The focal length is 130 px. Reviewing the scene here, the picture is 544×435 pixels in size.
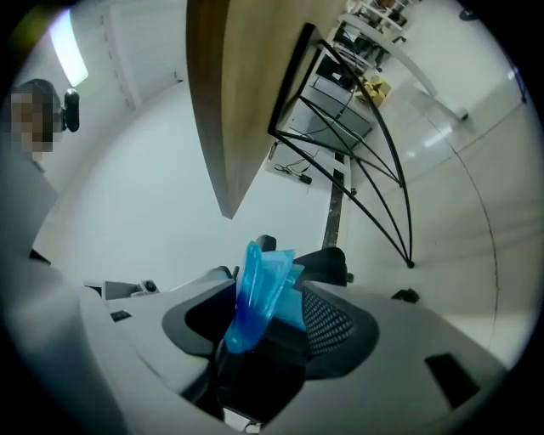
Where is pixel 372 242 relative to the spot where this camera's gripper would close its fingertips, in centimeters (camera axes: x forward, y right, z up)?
(51.2, 58.9, -9.6)

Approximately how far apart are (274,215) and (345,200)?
632mm

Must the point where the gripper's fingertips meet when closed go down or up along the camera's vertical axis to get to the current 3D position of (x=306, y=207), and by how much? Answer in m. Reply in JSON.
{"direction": "up", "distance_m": 0.122}

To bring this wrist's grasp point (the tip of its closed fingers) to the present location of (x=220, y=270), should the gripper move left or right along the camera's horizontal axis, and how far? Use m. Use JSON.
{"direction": "left", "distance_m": 0.042}

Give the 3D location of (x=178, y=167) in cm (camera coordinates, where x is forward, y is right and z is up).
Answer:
(79.6, -69.6, 36.5)

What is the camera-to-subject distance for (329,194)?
1.06 meters

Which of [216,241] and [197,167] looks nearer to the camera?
[216,241]

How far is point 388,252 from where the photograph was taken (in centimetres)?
50.2

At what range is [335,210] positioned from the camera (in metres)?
1.00

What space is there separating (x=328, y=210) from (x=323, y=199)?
10.3 cm

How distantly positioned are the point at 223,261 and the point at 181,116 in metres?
1.45

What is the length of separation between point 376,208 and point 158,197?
4.690 feet

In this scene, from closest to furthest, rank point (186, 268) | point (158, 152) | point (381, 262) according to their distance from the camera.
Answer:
point (381, 262)
point (186, 268)
point (158, 152)

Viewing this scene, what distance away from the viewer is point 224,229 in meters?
0.76

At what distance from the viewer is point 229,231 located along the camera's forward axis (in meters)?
0.77

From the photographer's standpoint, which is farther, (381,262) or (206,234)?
(206,234)

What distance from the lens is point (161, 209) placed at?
68.9 centimetres

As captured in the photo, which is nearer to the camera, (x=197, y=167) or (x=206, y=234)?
(x=206, y=234)

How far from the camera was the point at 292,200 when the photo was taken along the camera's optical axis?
37.32 inches

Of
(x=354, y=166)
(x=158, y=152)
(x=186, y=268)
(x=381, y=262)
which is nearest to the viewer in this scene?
(x=381, y=262)

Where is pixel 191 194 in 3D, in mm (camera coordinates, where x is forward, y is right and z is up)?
(772, -536, 152)

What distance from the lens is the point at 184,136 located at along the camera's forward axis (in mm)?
884

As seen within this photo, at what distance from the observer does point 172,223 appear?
0.69m

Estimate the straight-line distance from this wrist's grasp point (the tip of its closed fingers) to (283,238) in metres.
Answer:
0.74

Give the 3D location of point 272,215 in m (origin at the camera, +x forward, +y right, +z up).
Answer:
(0.872, 0.005, 0.009)

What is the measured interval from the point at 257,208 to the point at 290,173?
414 millimetres

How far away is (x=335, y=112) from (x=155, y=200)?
160.0 centimetres
